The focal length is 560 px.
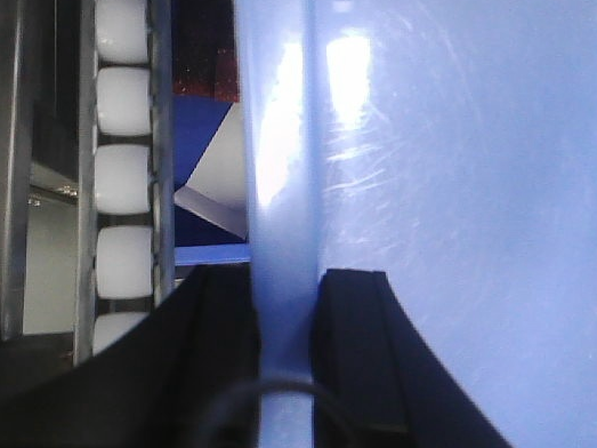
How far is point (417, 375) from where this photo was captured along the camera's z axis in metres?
0.079

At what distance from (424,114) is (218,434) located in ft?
0.391

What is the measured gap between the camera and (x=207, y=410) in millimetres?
74

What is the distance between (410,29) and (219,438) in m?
0.126

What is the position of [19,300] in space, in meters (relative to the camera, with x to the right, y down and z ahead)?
(-0.127, 0.035, 0.259)

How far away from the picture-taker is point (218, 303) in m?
0.095

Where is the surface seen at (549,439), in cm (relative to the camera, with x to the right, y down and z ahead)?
(8.6, 7.4, 20.6)

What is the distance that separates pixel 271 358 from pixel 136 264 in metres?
0.146

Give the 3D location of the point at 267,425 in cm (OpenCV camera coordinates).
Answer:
(-0.8, 5.1, 14.9)

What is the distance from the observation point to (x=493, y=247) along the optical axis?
0.598 ft

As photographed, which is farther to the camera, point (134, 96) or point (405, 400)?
point (134, 96)

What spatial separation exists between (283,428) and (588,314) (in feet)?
0.374

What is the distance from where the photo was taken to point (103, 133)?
0.236m

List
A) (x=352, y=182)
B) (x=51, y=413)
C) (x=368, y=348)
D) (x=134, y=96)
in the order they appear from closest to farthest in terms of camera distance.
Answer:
(x=51, y=413) < (x=368, y=348) < (x=352, y=182) < (x=134, y=96)

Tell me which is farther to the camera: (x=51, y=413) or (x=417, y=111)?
(x=417, y=111)

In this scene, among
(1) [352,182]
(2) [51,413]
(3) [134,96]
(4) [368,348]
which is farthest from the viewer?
(3) [134,96]

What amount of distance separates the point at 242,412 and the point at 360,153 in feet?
0.318

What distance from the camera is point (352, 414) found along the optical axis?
0.071m

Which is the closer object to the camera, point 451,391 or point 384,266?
point 451,391

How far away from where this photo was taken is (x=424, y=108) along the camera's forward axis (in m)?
0.167

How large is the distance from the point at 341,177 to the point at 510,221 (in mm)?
58

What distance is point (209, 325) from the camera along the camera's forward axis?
8.9cm

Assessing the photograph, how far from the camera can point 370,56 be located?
159mm
